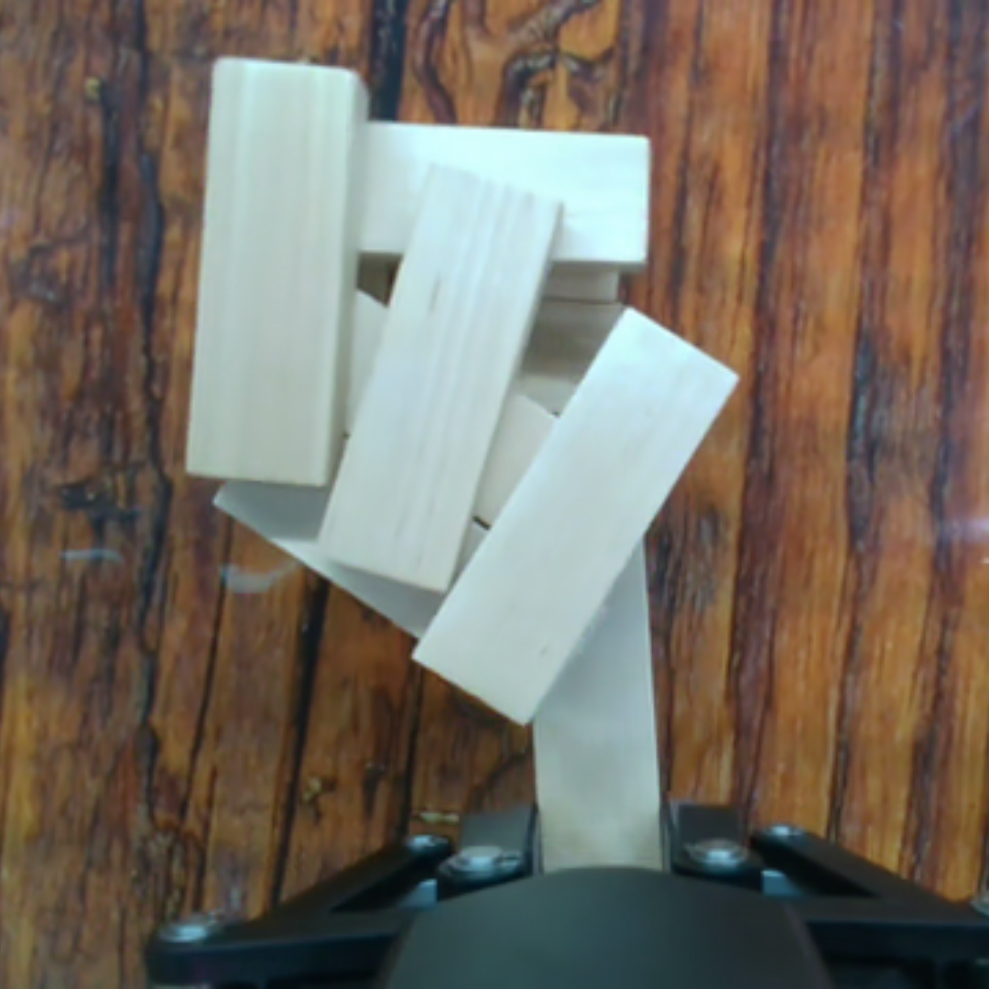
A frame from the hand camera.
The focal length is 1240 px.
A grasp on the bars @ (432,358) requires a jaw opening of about 25 millimetres.
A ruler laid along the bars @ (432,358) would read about 75 millimetres.
